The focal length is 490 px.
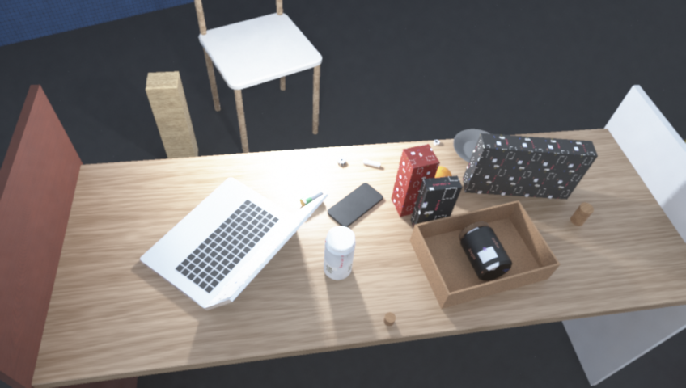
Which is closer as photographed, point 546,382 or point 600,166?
point 600,166

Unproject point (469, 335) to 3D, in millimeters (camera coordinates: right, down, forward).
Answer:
(492, 549, 1888)

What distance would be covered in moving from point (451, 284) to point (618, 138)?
81.0cm

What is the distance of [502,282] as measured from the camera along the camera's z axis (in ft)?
3.767

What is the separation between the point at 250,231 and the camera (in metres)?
1.248

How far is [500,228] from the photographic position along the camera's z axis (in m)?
1.316

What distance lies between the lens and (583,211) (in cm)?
129.6

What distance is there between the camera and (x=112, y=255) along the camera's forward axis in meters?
1.194

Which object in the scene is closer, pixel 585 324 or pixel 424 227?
pixel 424 227

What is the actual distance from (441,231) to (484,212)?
0.398ft

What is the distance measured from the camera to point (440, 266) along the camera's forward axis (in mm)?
1232

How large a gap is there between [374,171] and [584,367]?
3.810 feet

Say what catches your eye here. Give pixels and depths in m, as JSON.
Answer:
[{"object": "box", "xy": [412, 176], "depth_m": 1.187}, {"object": "laptop", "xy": [224, 243], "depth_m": 1.220}, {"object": "cylinder", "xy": [582, 214], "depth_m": 1.306}, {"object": "jar", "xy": [339, 252], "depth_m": 1.089}]

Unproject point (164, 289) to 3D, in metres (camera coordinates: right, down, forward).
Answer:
(-0.421, 0.226, 1.148)

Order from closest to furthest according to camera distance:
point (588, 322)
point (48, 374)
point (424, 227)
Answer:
point (48, 374)
point (424, 227)
point (588, 322)

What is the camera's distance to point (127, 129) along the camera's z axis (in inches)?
95.93

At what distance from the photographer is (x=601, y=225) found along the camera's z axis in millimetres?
1347

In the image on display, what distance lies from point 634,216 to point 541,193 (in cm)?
27.0
